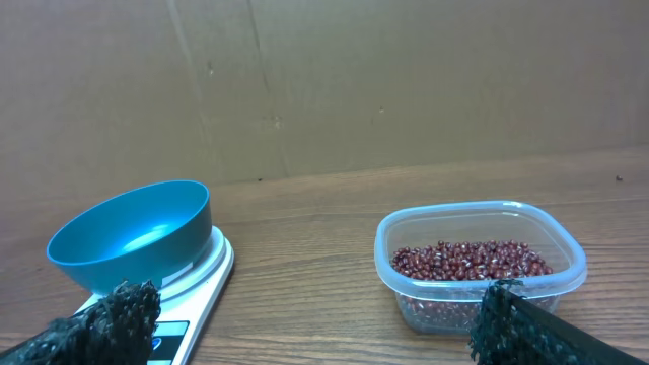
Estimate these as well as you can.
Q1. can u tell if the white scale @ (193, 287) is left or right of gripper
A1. Confirmed: left.

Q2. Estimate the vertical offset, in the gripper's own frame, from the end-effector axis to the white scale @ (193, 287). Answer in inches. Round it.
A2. Shift 7 inches down.

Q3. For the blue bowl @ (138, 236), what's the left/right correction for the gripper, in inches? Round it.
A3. Close to 10 inches left.

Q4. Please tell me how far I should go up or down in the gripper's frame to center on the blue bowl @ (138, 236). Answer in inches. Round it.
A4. Go 7 inches down.

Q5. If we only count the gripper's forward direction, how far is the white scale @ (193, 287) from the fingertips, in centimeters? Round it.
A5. Around 20 centimeters to go.

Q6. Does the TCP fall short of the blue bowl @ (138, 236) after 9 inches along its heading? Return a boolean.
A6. true

